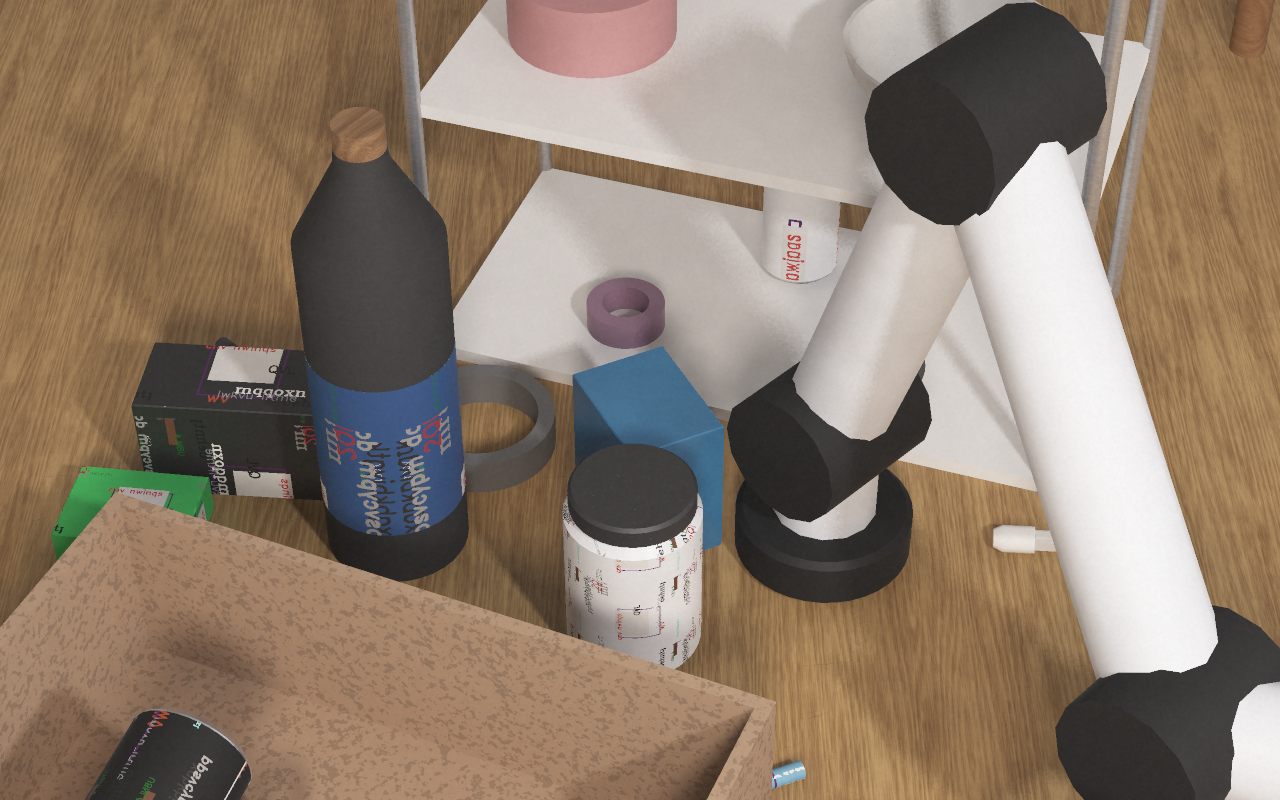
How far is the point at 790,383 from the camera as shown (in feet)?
4.594

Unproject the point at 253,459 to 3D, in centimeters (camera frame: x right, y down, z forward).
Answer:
(-24.3, 3.7, 151.1)

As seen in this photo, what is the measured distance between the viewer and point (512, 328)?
1642 mm

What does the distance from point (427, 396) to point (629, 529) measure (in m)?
0.150

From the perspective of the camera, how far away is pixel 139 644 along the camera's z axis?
1.420 metres

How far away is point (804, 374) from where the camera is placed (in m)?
1.379

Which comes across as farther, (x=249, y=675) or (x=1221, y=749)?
(x=249, y=675)

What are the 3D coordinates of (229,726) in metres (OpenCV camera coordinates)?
(-0.237, 0.188, 1.386)

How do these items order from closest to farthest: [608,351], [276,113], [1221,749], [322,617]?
1. [1221,749]
2. [322,617]
3. [608,351]
4. [276,113]

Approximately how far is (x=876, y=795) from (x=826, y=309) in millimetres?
274

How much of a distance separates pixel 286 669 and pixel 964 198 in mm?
490

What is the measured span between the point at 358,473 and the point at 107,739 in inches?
8.24

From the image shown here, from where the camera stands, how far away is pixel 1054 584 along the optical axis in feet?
4.828

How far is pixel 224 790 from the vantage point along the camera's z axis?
1.180 metres

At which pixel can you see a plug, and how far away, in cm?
(1021, 539), 148.3 cm

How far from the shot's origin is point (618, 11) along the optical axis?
1.491 meters

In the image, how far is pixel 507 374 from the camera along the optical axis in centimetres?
158.4

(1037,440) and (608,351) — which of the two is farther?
(608,351)
